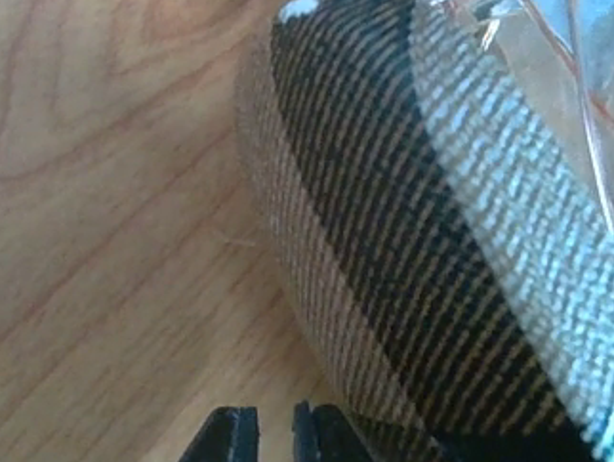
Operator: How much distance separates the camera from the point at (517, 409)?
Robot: 6.6 centimetres.
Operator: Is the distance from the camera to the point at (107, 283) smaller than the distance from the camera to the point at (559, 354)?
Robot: nope
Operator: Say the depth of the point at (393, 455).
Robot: Roughly 8.2 centimetres.
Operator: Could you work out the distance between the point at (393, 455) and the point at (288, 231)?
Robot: Around 2.8 centimetres, point to point.
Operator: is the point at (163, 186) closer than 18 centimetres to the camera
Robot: yep
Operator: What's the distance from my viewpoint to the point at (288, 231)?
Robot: The depth is 9.0 centimetres.
